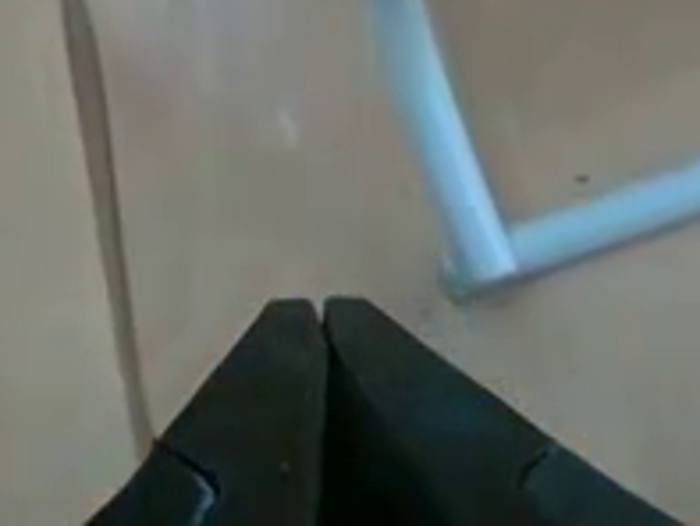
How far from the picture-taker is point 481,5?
125 millimetres

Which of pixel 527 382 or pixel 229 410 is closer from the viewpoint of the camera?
pixel 229 410

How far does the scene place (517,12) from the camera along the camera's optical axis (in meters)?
0.12

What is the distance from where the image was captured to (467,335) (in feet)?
0.37

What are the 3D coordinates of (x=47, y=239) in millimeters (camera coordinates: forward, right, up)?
(124, -33, 3)

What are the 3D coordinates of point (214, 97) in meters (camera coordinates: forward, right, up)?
(0.127, -0.015, 0.018)

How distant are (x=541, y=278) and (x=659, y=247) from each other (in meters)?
0.01

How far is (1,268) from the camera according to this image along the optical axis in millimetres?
124

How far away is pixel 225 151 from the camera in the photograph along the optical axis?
0.408 feet

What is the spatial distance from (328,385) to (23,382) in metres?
0.04

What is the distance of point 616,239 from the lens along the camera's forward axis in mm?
112

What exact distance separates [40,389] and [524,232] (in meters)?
0.05

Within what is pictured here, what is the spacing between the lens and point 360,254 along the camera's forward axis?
0.384 ft

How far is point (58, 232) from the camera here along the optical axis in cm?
12.4

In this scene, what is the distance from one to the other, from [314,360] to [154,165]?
0.137 feet

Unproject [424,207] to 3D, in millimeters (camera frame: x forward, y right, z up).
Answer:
(118, 7, 6)

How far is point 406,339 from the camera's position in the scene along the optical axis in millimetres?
97

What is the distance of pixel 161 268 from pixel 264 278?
0.01m

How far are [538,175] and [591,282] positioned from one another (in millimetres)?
12

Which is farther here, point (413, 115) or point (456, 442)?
point (413, 115)

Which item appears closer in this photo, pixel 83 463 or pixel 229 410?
pixel 229 410
